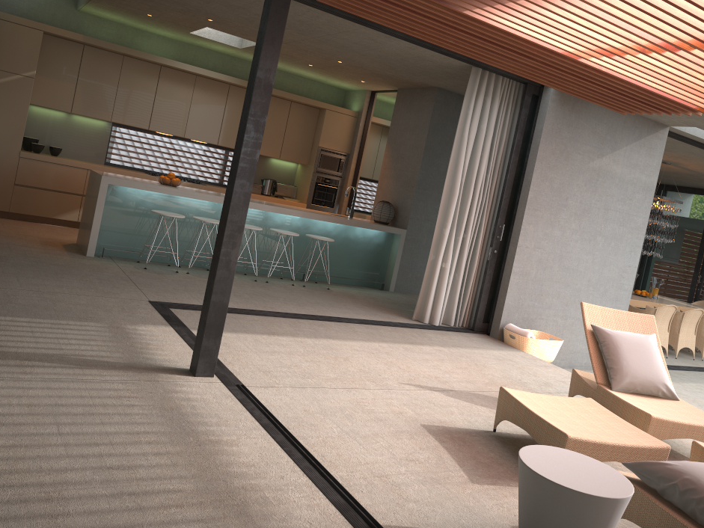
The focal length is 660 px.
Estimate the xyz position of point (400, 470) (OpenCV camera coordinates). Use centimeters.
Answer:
(25, 105, 347)

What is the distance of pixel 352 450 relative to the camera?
141 inches

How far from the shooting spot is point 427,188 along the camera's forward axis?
9.33 meters

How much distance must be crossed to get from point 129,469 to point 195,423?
621 mm

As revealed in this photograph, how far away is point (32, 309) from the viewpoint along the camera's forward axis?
15.9 feet

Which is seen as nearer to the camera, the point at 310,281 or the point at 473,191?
the point at 473,191

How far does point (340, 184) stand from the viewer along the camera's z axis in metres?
11.0

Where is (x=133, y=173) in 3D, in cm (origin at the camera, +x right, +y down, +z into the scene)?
(-307, -128, 928)

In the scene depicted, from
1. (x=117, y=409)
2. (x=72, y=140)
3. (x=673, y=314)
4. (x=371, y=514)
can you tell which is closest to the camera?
(x=371, y=514)

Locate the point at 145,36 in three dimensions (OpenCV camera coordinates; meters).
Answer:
(-3.04, -3.35, 9.54)

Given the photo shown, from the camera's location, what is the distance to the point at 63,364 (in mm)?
3896

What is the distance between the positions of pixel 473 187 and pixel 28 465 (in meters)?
5.66

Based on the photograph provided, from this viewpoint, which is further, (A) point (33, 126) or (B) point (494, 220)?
(A) point (33, 126)

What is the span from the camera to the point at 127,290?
6069 mm

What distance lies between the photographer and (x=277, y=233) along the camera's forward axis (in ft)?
26.9

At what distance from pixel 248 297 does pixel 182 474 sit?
406cm

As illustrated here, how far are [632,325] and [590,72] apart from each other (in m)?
2.24

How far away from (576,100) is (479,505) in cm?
555

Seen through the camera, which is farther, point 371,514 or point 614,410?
point 614,410

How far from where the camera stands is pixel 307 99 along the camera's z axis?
10.3 metres

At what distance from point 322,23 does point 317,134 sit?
3960 mm

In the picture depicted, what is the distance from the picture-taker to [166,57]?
32.0ft

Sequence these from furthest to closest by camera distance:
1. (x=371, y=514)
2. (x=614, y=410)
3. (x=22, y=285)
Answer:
(x=22, y=285), (x=614, y=410), (x=371, y=514)
